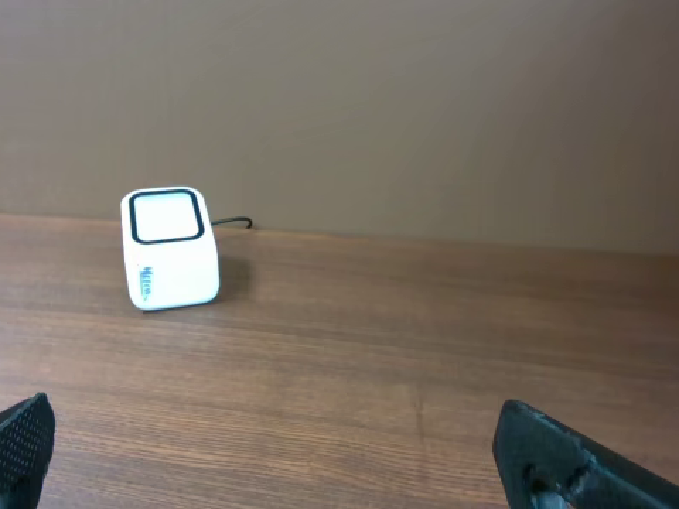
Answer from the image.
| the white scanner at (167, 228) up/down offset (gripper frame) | down 10.0 cm |
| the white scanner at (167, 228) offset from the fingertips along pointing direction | 36.5 cm |
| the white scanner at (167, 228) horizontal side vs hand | left |
